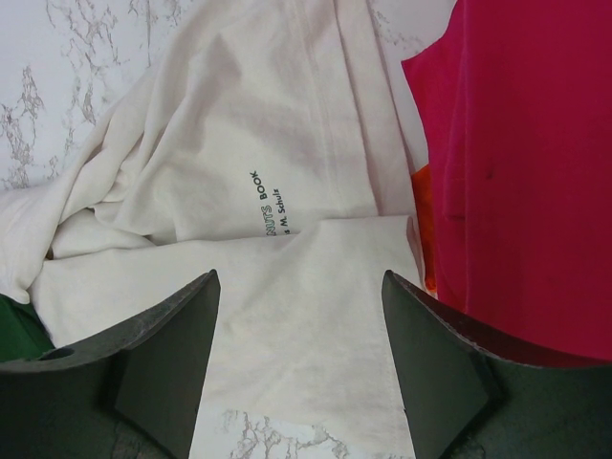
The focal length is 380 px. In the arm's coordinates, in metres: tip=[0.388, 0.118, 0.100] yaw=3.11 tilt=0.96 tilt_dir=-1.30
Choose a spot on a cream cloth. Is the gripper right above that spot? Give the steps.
Cream cloth: pixel (287, 316)
Where the gripper would land: (356, 267)
Gap right in the image ≈ -0.048 m
Gap up in the image ≈ -0.033 m
Image right, in the arm's axes = (cos(yaw), sin(yaw)) = (cos(3.11), sin(3.11)) = (-1.000, 0.032)
Image up, in the arm's axes = (-sin(yaw), cos(yaw)) = (-0.032, -1.000)
Move = gap right × image right + gap up × image up = -0.048 × (-1.000, 0.032) + (-0.033) × (-0.032, -1.000) = (0.049, 0.031) m
Target = tip + move = (0.388, 0.118) + (0.049, 0.031) = (0.437, 0.149) m
Length of the move = √(0.049² + 0.031²) = 0.058 m
Lined up (within 0.02 m)? 0.058 ≥ 0.02, so no
